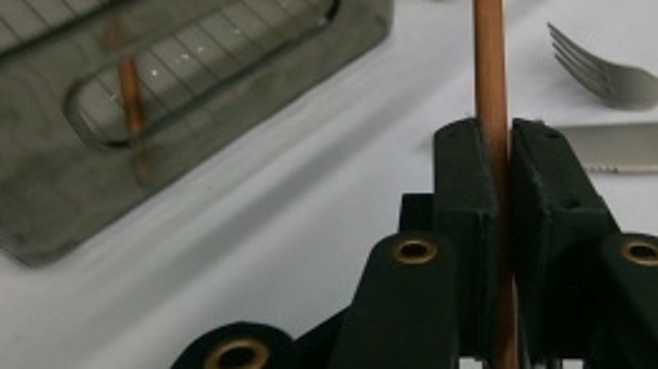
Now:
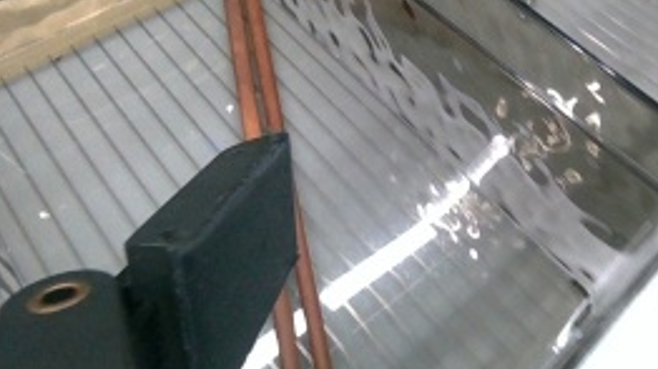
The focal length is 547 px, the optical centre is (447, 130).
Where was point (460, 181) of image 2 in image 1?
out of view
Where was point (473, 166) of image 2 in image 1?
out of view
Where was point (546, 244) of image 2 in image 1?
out of view
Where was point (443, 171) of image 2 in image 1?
out of view
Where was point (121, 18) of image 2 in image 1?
out of view
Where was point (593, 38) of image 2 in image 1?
out of view
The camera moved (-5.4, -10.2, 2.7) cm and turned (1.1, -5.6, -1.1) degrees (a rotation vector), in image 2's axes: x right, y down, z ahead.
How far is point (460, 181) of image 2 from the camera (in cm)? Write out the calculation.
Same point in image 1: out of view, so can't triangulate
Estimated depth ≈ 22.8 cm
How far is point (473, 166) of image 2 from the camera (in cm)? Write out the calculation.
Same point in image 1: out of view, so can't triangulate
Estimated depth ≈ 21.9 cm
